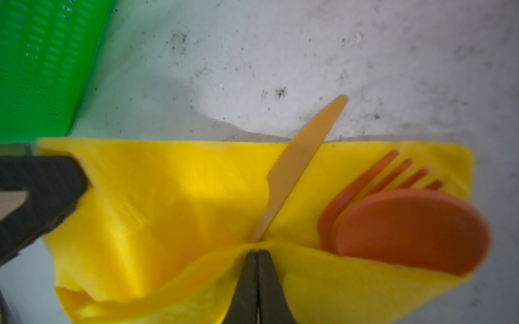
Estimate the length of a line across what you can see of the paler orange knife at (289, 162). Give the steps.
Actual size ~ 1.4 cm
Edge pixels: (279, 156), (303, 171)
Apparent size = sqrt((303 - 279)**2 + (171 - 156)**2) = 28 px
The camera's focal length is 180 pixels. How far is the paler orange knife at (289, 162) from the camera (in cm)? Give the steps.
Depth = focal length * actual size / apparent size = 180 * 1.4 / 28 = 9.0 cm
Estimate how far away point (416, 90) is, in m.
0.076
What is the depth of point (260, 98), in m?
0.107
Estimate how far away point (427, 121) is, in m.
0.073
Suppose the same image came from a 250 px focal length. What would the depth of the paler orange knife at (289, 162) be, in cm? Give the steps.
Depth = focal length * actual size / apparent size = 250 * 1.4 / 28 = 12.5 cm
